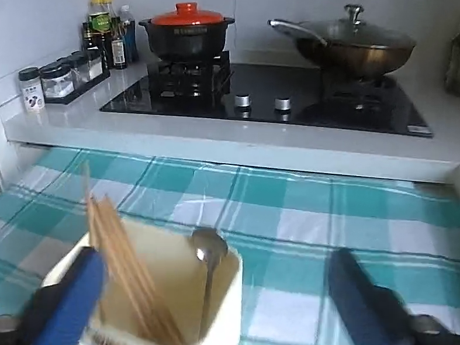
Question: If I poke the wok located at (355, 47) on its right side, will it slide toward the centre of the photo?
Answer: yes

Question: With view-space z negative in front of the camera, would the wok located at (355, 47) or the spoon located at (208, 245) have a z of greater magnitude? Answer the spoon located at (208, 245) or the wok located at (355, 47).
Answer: the wok

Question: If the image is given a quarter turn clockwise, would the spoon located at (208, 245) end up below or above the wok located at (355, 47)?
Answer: above

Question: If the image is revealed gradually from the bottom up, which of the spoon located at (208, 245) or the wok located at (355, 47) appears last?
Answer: the wok

